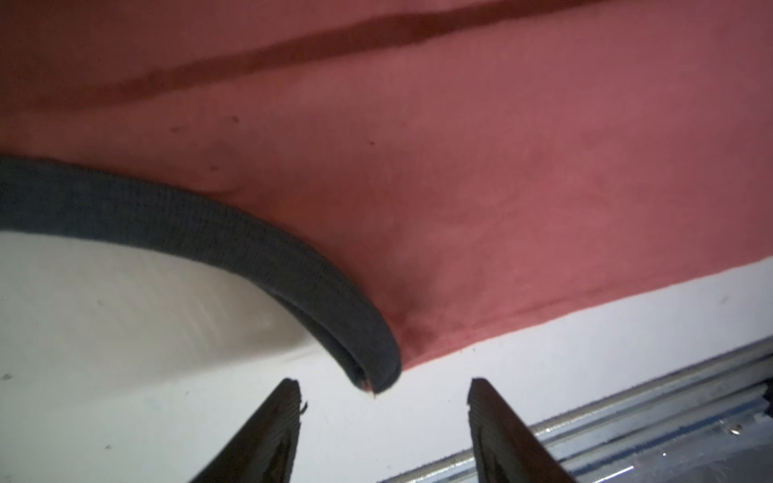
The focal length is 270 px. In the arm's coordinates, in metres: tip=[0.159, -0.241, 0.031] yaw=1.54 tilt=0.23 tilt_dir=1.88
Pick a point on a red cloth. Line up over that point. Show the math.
Red cloth: at (519, 166)
Where the gripper would land: (379, 382)
Error right in the image ≈ 0.052 m
Error up in the image ≈ 0.069 m
Image right, in the arm's axes = (cos(yaw), sin(yaw)) = (cos(1.54), sin(1.54)) = (0.031, 1.000)
Image up, in the arm's axes = (-sin(yaw), cos(yaw)) = (-1.000, 0.031)
Move = error right × image right + error up × image up = 0.052 × (0.031, 1.000) + 0.069 × (-1.000, 0.031) = (-0.067, 0.054) m
New position = tip + move = (0.159, -0.241) + (-0.067, 0.054) = (0.092, -0.187) m
Distance to move = √((-0.067)² + 0.054²) = 0.086 m
Already lined up (within 0.02 m)? 0.086 ≥ 0.02, so no
